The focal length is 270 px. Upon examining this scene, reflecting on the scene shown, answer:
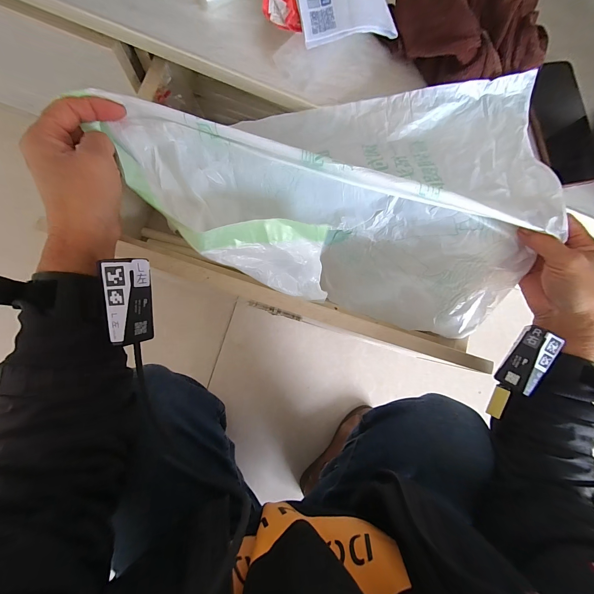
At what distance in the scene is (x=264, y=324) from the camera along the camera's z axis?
625 millimetres

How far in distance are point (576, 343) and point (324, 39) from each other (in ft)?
1.353

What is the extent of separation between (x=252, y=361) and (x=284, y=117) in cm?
47.8

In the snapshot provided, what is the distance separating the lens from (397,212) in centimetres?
33.0

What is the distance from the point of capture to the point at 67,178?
0.203 metres

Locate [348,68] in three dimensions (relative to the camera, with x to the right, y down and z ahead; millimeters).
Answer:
(62, -275, 321)

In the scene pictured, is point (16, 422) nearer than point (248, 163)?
Yes

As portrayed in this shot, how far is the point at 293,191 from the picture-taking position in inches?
11.96

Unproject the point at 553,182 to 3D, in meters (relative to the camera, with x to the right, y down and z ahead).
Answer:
(0.274, -0.122, 0.286)

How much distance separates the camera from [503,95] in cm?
31.1

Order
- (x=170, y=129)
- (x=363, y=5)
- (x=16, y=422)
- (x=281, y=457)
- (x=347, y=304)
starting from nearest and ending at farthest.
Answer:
(x=16, y=422) < (x=170, y=129) < (x=363, y=5) < (x=347, y=304) < (x=281, y=457)

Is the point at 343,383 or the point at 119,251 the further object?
the point at 343,383

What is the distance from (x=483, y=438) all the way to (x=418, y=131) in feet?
1.147

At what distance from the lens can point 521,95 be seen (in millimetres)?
309

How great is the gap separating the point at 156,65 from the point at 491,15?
0.402 metres

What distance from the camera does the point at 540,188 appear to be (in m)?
0.291

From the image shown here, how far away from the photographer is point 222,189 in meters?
0.298

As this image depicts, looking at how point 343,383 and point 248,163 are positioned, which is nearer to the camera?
point 248,163

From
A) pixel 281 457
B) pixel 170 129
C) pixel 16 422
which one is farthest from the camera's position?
pixel 281 457

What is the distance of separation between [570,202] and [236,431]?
2.258 feet

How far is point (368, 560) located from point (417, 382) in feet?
1.762

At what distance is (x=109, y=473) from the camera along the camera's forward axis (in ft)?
0.661

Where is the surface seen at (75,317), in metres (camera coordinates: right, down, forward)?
(-0.171, 0.016, 0.206)
